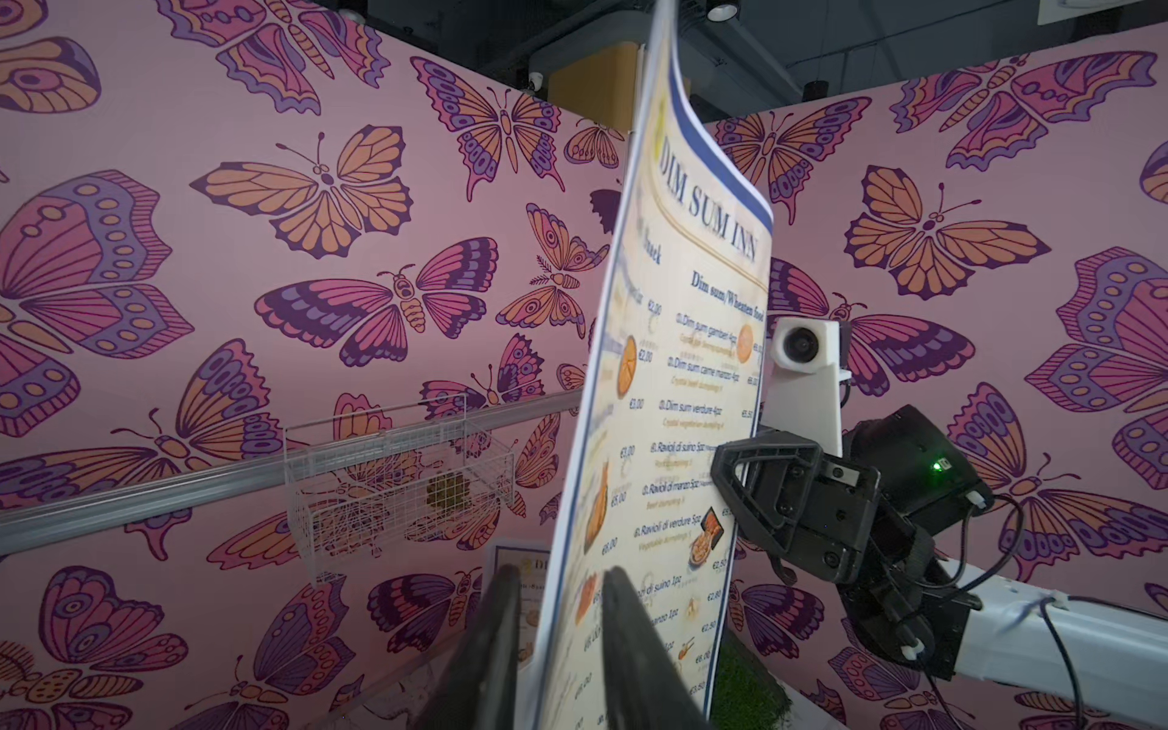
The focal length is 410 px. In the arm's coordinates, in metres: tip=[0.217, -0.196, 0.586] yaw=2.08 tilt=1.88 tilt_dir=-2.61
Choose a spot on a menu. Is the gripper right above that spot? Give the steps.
Menu: at (675, 363)
Spot straight below the gripper: (565, 590)
Gap right in the image ~ 0.042 m
Gap up in the image ~ 0.076 m
Image right, in the arm's axes = (cos(yaw), sin(yaw)) = (cos(2.08), sin(2.08)) = (-0.487, 0.873)
Image up, in the arm's axes = (-sin(yaw), cos(yaw)) = (-0.873, -0.487)
Move = gap right * image right + gap up * image up = 0.042 * (-0.487, 0.873) + 0.076 * (-0.873, -0.487) = (-0.087, 0.000) m
Target = tip + move = (0.217, -0.196) + (-0.087, 0.000) = (0.130, -0.196) m
Length of the move = sqrt((-0.087)**2 + 0.000**2) = 0.087 m
Lined up (within 0.02 m)? 0.087 >= 0.02, so no
